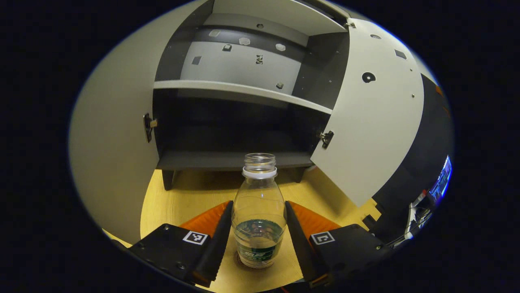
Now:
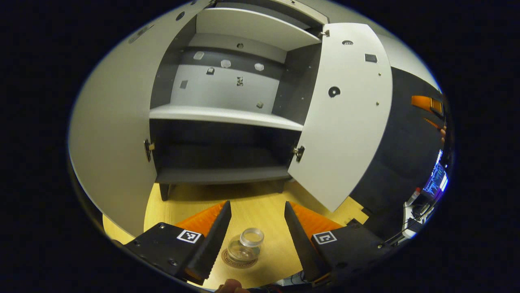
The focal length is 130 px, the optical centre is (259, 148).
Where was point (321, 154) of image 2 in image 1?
[353, 142]
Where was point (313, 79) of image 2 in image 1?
[343, 63]
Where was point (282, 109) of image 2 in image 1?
[305, 91]
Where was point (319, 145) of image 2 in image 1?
[351, 132]
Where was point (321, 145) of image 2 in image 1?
[353, 131]
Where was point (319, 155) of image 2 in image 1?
[350, 143]
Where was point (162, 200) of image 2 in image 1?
[165, 190]
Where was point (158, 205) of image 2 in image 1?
[160, 196]
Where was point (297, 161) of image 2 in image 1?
[323, 147]
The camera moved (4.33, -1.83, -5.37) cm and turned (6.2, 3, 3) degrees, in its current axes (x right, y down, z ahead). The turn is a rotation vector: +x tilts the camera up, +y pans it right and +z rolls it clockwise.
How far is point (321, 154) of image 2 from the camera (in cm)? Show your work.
Match in image 1: (353, 142)
Lens distortion: too large to triangulate
Estimated depth ≈ 31.7 cm
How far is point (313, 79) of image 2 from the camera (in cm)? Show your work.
Match in image 1: (343, 63)
Lens distortion: too large to triangulate
Estimated depth ≈ 35.5 cm
